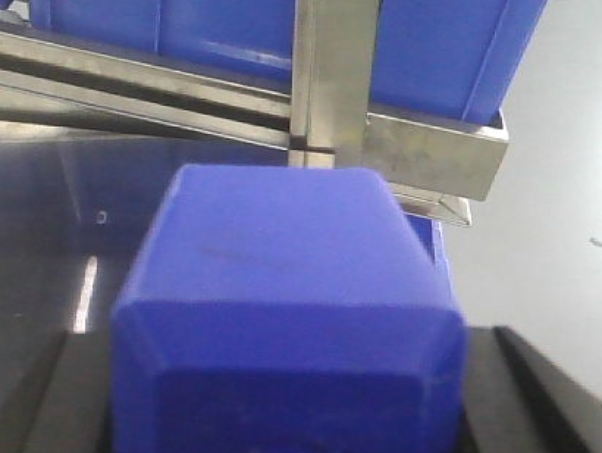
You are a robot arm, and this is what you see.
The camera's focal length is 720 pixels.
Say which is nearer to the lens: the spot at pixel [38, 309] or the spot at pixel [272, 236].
The spot at pixel [272, 236] is nearer the lens.

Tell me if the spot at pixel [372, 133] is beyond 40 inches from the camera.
No

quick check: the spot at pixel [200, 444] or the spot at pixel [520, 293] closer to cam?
Pretty sure it's the spot at pixel [200, 444].

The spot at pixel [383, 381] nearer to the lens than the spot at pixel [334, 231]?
Yes

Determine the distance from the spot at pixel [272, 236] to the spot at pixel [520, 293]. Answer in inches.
Estimated: 60.3 inches.

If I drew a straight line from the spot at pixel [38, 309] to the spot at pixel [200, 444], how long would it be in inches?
Around 15.7 inches, point to point.

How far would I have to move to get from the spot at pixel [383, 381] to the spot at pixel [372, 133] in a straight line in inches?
~22.9 inches

